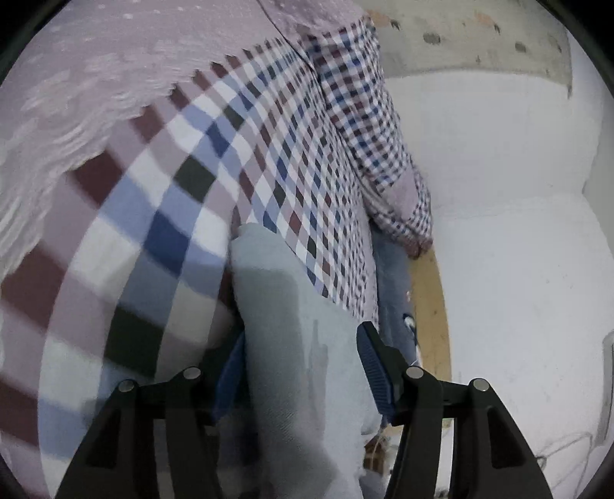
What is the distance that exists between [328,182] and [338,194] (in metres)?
0.066

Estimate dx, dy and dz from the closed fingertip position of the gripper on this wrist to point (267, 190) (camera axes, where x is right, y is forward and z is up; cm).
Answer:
(-3.2, 7.9, 10.4)

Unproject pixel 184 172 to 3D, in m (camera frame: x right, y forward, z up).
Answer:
(-0.066, 0.114, 0.052)

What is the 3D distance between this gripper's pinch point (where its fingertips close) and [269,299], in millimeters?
24

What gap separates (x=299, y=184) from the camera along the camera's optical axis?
0.984ft

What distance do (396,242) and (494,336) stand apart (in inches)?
33.34

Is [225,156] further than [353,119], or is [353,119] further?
[353,119]

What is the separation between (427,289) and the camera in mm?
1284

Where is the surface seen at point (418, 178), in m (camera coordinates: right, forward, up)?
(0.622, 1.090, 0.465)

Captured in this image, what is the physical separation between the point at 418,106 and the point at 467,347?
1345 mm

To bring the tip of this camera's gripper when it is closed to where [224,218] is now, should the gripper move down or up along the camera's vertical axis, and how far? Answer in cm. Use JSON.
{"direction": "up", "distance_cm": 6.5}

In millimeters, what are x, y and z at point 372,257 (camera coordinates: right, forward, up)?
(321, 1057, 37)

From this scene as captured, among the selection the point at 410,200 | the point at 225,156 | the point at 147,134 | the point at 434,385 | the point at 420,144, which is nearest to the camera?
the point at 434,385

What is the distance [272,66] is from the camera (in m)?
0.264

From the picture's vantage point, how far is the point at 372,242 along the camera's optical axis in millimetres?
1191

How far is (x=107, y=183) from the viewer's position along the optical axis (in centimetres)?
6.8

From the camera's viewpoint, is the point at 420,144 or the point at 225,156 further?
the point at 420,144

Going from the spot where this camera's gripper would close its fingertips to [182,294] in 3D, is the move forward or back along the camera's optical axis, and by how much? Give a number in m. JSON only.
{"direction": "back", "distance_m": 0.027}

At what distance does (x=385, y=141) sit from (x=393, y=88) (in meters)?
0.480

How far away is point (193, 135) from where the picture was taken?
0.395 ft

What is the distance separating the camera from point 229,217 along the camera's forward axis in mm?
149

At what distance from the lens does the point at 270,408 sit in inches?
4.10

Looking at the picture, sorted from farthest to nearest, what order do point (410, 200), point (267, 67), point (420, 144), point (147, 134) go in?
point (420, 144) > point (410, 200) > point (267, 67) > point (147, 134)

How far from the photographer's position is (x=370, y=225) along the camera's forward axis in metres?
1.236

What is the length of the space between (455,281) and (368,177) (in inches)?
36.46

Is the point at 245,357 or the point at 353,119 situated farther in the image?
the point at 353,119

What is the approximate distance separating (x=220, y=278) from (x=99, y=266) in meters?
0.074
